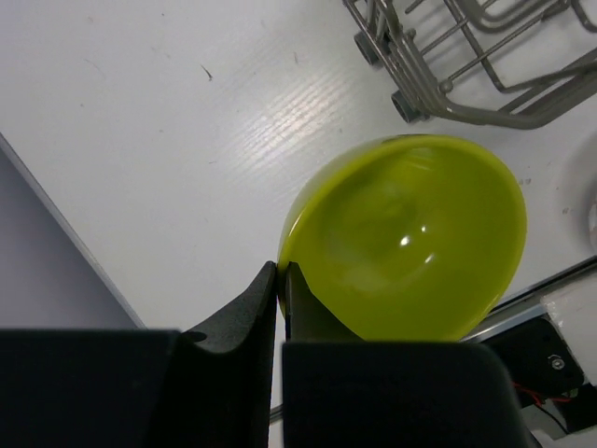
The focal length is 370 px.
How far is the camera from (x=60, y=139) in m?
0.365

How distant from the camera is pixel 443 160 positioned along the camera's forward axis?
0.156 meters

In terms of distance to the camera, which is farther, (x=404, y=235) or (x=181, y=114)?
(x=181, y=114)

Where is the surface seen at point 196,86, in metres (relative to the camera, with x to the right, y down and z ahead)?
(-0.090, -0.125, 0.326)

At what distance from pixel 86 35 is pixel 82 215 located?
17.5 cm

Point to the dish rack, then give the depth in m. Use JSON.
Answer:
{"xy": [448, 84], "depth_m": 0.279}

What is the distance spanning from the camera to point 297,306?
0.317 feet

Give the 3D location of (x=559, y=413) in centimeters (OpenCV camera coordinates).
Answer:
(24.5, 17.5, 33.8)

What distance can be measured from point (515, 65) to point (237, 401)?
1.036 feet

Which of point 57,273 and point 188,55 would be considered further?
point 57,273

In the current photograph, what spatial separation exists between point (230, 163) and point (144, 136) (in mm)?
90

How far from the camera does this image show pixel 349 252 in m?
0.194

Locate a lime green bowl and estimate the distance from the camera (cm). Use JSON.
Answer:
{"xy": [410, 233], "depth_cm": 19.4}

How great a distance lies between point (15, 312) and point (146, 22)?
292 mm

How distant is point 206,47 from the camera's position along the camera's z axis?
1.036 feet

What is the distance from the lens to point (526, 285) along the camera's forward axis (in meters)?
0.313

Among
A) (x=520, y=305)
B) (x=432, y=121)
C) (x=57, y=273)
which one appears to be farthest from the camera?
(x=57, y=273)

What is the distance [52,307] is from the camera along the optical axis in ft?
1.208

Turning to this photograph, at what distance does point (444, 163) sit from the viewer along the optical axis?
0.158m
